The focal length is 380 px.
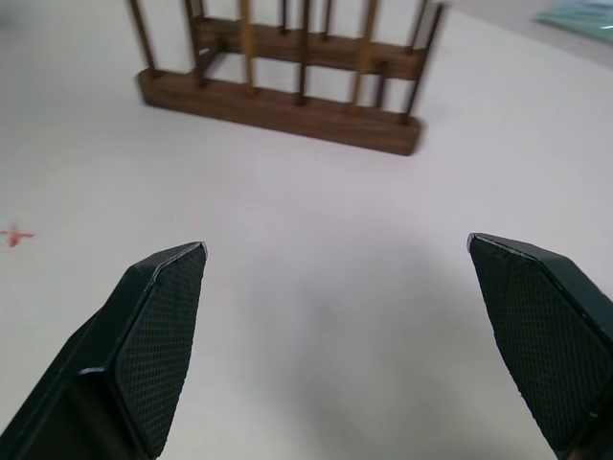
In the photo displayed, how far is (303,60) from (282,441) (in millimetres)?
219

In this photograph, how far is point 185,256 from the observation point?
88 mm

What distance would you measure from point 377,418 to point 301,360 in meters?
0.040

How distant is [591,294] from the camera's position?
6.6 centimetres

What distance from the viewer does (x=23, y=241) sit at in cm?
21.4

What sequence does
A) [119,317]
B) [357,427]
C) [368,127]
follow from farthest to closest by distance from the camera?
[368,127] → [357,427] → [119,317]

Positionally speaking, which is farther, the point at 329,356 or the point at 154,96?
the point at 154,96

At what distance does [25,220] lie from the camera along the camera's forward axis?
0.223 meters

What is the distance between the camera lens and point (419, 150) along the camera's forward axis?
27.3 centimetres

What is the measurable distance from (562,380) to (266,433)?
0.121 m

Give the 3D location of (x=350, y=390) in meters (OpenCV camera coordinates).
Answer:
(0.021, 0.070, 0.165)

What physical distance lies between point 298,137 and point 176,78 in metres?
0.104

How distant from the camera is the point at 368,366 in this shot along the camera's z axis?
0.168 meters

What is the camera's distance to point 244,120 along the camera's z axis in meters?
0.281

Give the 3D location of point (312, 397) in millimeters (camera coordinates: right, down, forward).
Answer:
(5, 73, 164)

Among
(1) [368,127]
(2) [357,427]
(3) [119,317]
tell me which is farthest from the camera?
(1) [368,127]

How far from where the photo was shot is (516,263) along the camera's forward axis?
0.081 m

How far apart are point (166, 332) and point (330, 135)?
0.220m

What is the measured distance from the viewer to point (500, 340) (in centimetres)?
8.7

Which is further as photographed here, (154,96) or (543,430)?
(154,96)

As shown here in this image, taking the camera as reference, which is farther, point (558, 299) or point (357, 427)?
point (357, 427)

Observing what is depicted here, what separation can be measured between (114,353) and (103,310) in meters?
0.010

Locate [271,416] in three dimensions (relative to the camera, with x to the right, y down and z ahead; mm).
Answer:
(-13, 78, 158)
